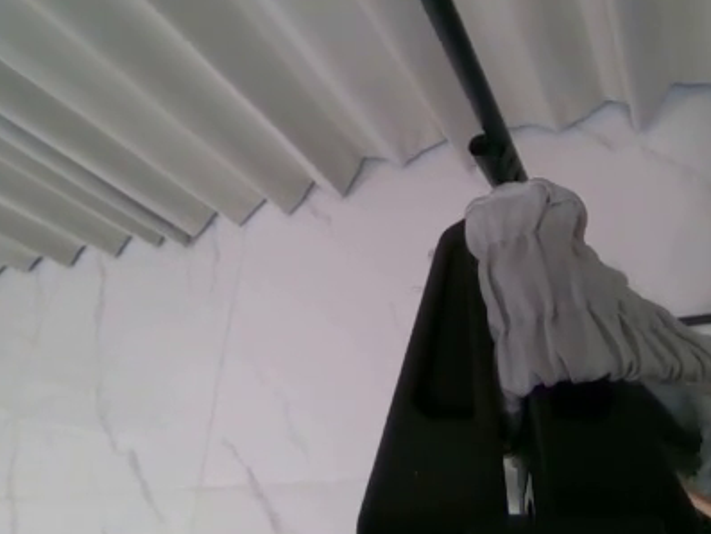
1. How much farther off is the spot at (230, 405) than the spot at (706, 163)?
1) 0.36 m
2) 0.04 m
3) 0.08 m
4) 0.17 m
1)
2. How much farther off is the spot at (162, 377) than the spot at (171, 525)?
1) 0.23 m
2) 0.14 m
1)
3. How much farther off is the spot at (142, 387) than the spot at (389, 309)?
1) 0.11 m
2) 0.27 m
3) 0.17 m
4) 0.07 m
2)
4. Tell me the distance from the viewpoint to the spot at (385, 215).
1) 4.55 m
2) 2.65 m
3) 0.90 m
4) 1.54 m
4)
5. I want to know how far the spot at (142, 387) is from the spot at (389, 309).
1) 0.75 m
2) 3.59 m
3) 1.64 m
1)
